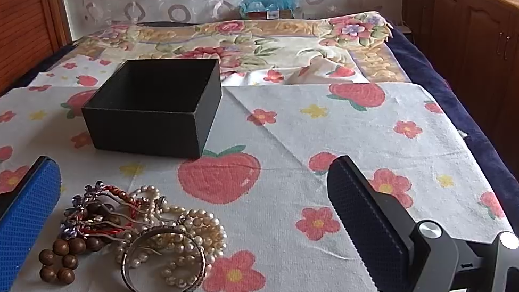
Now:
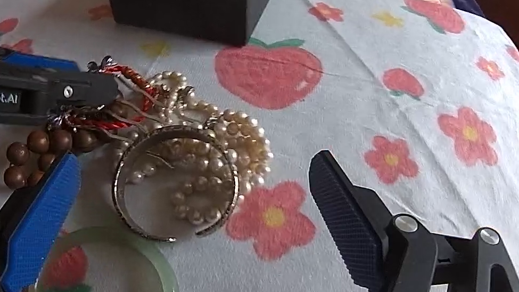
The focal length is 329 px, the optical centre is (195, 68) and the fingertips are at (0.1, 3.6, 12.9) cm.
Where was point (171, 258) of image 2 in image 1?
out of view
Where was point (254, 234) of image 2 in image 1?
[222, 288]
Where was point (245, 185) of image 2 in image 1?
[210, 258]
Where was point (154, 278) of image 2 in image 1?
out of view
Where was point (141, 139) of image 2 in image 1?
[135, 238]
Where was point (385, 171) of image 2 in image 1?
[313, 232]
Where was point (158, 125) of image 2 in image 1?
[145, 227]
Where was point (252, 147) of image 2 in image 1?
[212, 233]
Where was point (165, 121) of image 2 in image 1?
[149, 223]
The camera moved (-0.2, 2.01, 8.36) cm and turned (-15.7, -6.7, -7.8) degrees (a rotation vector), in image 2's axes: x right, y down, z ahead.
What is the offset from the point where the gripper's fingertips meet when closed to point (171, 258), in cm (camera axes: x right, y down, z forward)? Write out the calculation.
Same point in image 1: out of view, so can't triangulate
Depth: about 13.4 cm
Right of the camera: about -1.1 cm
Down from the camera: about 8.8 cm
Offset = (right, down, depth) - fingertips = (-1.1, 8.8, 13.4) - (0.1, 3.6, 12.9) = (-1.2, 5.2, 0.5) cm
If I closed now, would that point be between the fingertips? no
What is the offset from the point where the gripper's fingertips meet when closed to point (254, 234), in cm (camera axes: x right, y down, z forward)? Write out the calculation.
Same point in image 1: (222, 288)
Lens distortion: too large to triangulate
Depth: about 14.1 cm
Right of the camera: about 2.8 cm
Down from the camera: about 7.9 cm
Offset = (right, down, depth) - fingertips = (2.8, 7.9, 14.1) - (0.1, 3.6, 12.9) = (2.7, 4.3, 1.2) cm
If I closed now, would that point be between the fingertips? no
